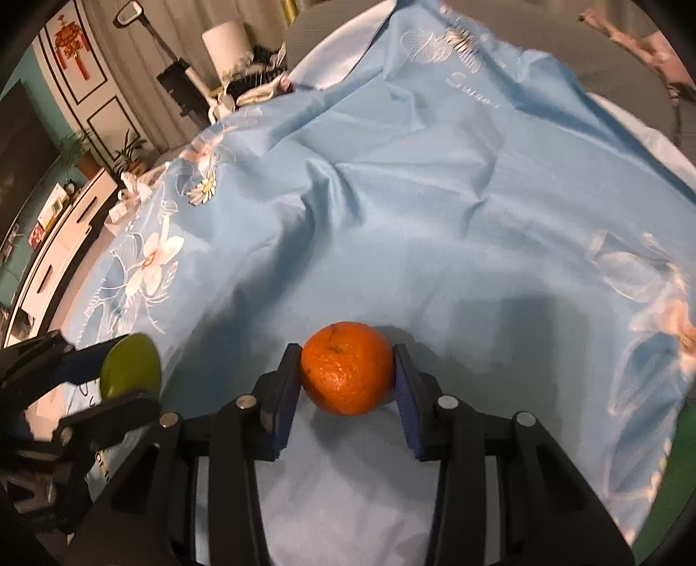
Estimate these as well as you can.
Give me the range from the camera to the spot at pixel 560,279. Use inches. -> Approx. 5.1 in.
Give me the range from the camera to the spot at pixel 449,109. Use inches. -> Approx. 9.8 in.
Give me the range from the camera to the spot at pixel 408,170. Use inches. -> Approx. 6.6 in.
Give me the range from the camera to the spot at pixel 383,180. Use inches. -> Approx. 6.8 in.
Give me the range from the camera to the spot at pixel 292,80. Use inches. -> Approx. 16.1 in.
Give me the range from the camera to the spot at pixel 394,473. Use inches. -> Approx. 4.2 in.
